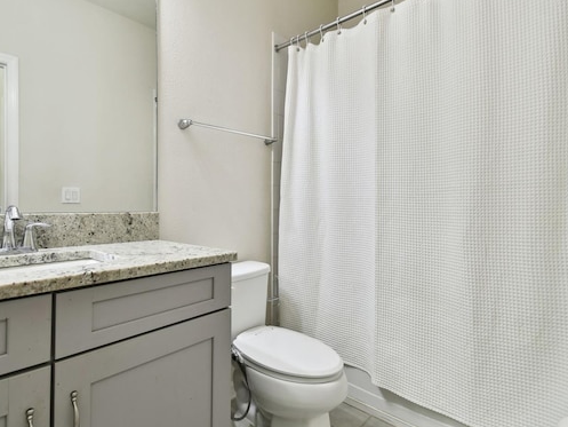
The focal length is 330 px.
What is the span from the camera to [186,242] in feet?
4.79

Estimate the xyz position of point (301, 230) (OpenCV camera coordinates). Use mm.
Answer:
(88, 92, 1799)

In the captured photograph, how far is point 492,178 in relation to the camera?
1254 mm

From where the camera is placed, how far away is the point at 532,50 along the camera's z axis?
3.82 feet

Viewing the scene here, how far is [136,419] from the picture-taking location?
2.60ft

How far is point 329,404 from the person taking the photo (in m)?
1.19

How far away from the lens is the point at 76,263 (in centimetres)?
98

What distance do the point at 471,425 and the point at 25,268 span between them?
1632mm

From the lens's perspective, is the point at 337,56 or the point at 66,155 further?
the point at 337,56

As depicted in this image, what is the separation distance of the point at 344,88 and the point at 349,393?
1552 mm

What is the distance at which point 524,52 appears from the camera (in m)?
1.18

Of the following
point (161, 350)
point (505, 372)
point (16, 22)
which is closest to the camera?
point (161, 350)

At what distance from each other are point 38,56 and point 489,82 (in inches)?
63.3

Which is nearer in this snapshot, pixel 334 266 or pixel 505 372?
pixel 505 372

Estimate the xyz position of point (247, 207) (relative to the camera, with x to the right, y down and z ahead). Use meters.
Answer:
(-0.20, -0.03, 1.77)

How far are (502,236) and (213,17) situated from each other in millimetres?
1573

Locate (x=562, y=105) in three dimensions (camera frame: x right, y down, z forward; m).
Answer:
(0.91, -0.36, 1.12)

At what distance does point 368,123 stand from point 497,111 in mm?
512

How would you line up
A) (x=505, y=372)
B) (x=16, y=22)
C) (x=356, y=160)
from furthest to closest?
(x=356, y=160), (x=505, y=372), (x=16, y=22)

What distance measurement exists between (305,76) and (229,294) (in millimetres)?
1305

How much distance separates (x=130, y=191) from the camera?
1274mm

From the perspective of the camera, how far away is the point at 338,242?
5.51ft

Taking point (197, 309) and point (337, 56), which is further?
point (337, 56)
